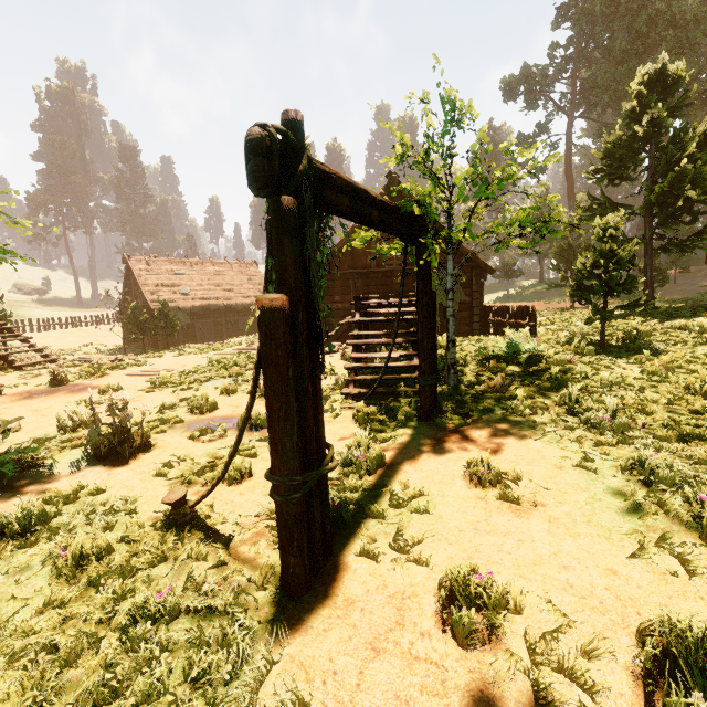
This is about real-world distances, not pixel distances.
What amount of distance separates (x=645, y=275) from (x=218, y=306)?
29848mm

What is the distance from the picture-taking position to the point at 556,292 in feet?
126

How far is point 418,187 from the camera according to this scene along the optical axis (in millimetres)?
7867

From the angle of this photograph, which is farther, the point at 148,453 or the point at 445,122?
the point at 445,122

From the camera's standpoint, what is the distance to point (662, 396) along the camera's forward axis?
576 cm

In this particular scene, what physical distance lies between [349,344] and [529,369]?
13.4 feet

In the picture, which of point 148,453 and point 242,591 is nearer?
point 242,591

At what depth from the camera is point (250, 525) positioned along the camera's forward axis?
386 centimetres

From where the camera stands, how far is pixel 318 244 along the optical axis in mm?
3357

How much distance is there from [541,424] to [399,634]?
12.7 feet

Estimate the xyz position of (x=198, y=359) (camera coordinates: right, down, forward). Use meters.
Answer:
(-6.53, 0.26, 14.88)

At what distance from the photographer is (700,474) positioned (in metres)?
3.54

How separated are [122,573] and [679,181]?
16898mm

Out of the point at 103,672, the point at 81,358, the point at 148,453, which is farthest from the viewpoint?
the point at 81,358

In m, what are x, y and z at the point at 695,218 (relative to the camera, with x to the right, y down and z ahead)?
(11.58, -4.58, 11.97)

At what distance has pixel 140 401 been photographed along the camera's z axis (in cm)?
884

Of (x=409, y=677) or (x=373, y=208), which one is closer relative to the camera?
(x=409, y=677)

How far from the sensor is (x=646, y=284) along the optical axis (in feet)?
44.0

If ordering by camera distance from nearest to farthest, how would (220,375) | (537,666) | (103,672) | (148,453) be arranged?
(537,666)
(103,672)
(148,453)
(220,375)

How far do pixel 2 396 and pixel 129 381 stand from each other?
338 centimetres

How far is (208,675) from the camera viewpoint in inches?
90.7

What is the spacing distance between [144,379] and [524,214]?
1169 centimetres

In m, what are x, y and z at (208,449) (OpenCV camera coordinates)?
(-2.46, 1.62, 5.98)
